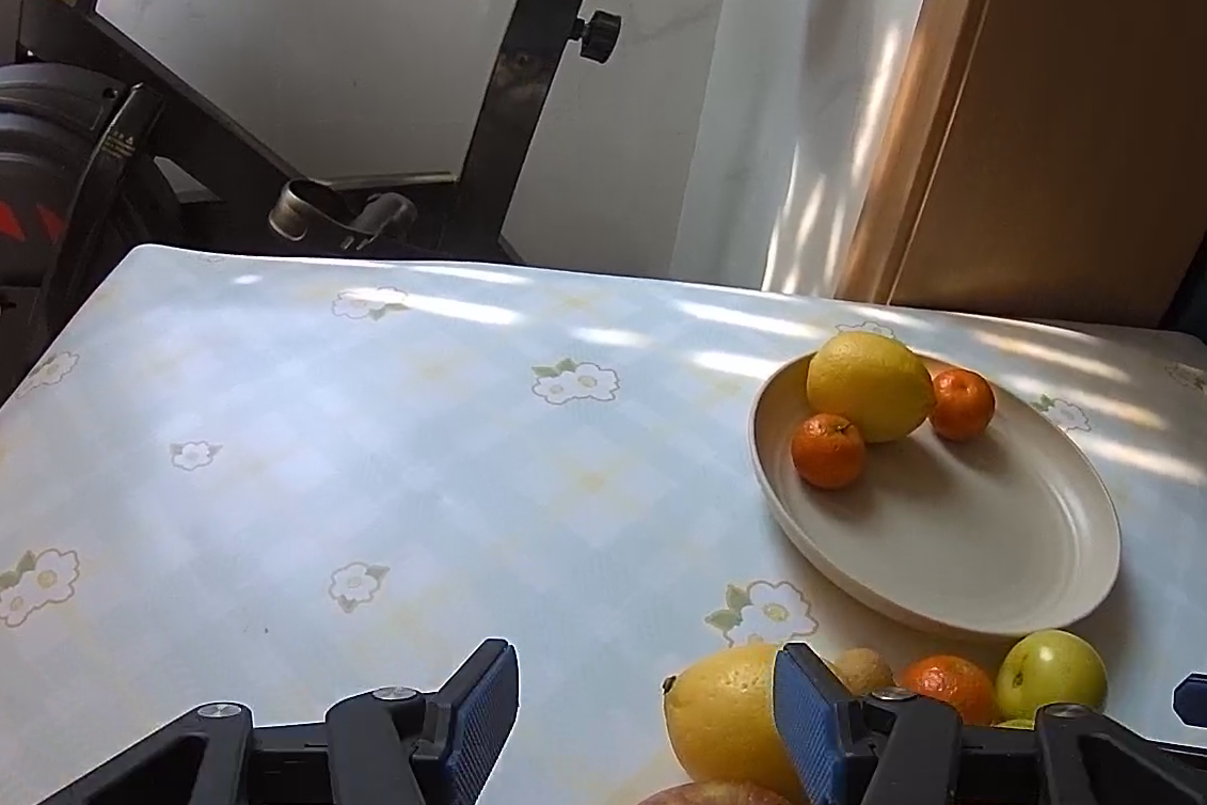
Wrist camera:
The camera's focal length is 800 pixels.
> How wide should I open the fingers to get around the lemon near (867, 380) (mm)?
Around 64 millimeters.
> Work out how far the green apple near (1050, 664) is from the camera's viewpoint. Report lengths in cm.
Around 26.5 centimeters.
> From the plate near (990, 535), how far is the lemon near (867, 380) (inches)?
Around 3.9 inches.
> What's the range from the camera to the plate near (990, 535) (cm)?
Around 36.4 centimeters.
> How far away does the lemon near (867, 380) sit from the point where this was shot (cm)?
Around 36.7 centimeters.
